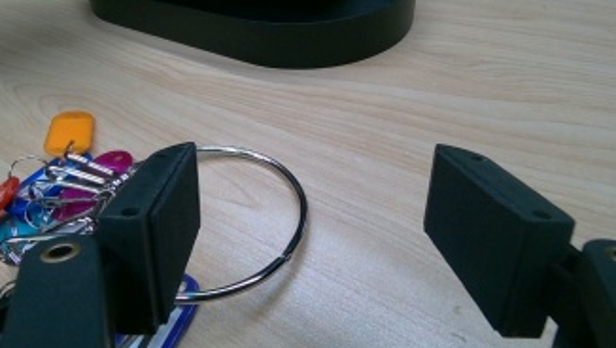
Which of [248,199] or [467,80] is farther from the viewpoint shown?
[467,80]

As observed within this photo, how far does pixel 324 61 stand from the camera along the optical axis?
0.25 metres

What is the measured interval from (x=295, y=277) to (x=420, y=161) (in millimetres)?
81

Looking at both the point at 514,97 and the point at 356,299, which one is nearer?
the point at 356,299

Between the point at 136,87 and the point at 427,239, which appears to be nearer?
the point at 427,239

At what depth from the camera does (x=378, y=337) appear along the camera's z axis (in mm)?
136

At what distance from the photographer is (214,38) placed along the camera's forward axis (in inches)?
10.32

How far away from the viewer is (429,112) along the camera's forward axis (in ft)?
0.71

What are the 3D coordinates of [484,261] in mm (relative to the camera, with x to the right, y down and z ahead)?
(34, 17, 83)

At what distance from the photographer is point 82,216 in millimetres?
156

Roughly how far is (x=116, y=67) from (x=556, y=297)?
0.900 ft

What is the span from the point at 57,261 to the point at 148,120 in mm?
173

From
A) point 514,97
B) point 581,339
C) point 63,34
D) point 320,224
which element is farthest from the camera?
point 63,34

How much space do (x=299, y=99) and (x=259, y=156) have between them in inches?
2.09

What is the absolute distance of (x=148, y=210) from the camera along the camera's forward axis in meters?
0.07

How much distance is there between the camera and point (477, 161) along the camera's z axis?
0.09 metres

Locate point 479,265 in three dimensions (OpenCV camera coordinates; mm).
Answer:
(34, 18, 85)

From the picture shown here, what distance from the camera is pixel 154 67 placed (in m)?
0.26

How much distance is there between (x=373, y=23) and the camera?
0.24m

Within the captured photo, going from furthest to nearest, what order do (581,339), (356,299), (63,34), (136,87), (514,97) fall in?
(63,34) > (136,87) > (514,97) > (356,299) > (581,339)

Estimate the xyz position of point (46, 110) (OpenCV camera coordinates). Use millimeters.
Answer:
(-157, -38, 233)

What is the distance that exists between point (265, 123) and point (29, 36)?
0.23 m
